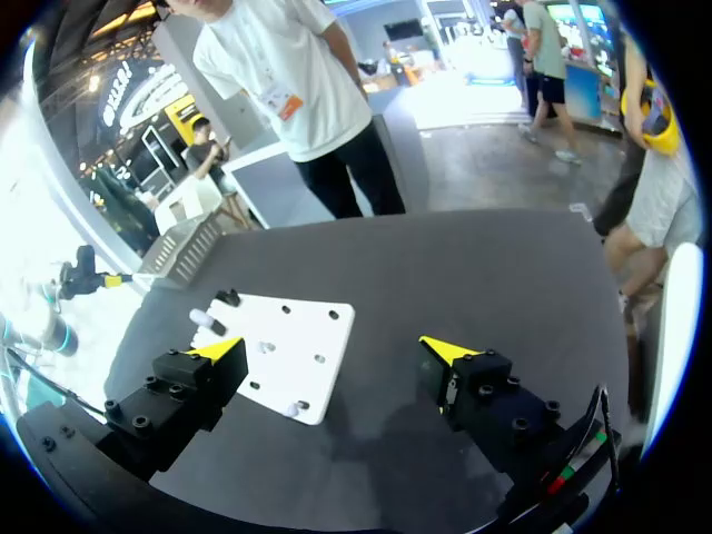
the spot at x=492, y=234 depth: 28.6 cm
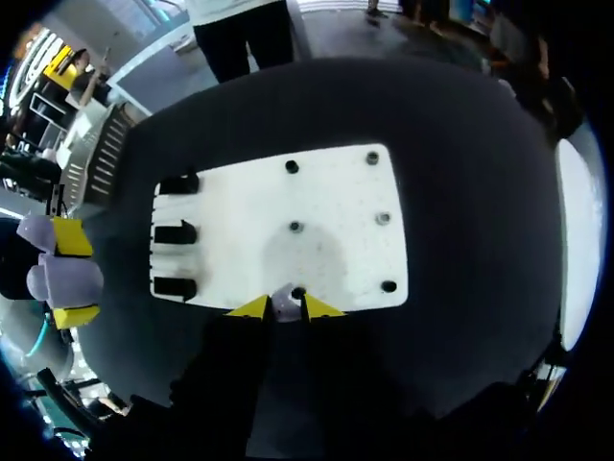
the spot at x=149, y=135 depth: 28.3 cm
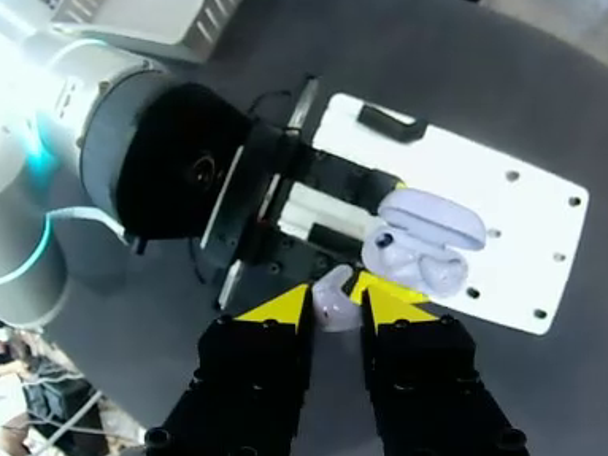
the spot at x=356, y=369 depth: 31.1 cm
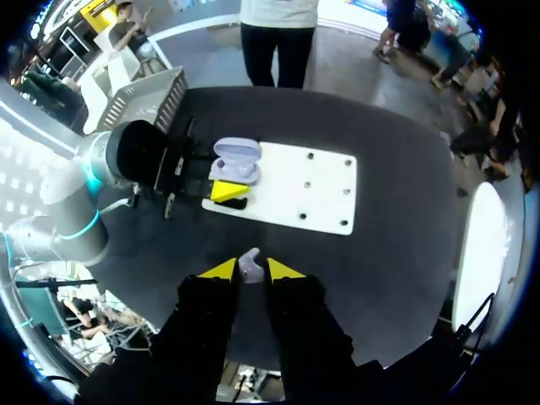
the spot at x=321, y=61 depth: 127.4 cm
